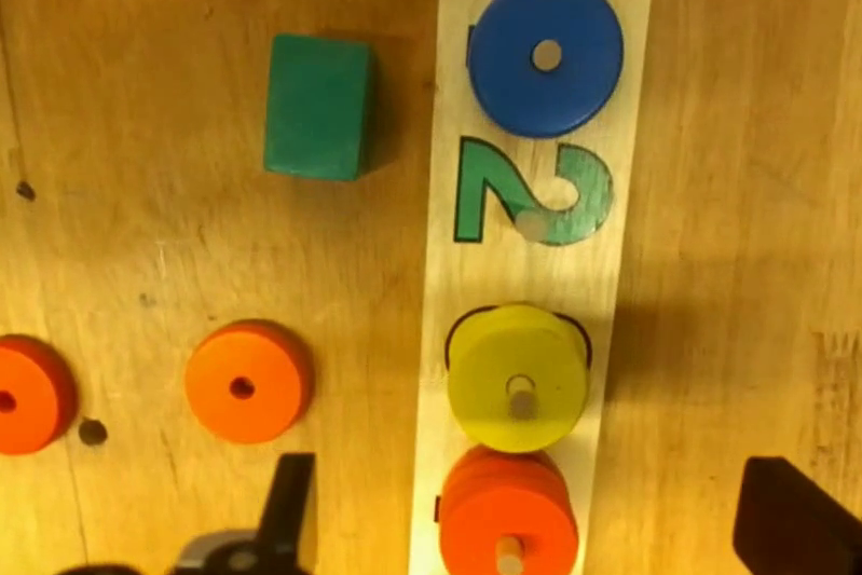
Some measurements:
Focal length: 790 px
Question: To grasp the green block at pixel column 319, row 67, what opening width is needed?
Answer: Around 2.4 cm.

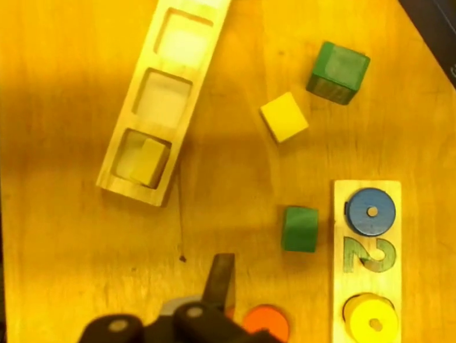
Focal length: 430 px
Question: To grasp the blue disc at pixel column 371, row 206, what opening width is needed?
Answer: Around 3.7 cm.

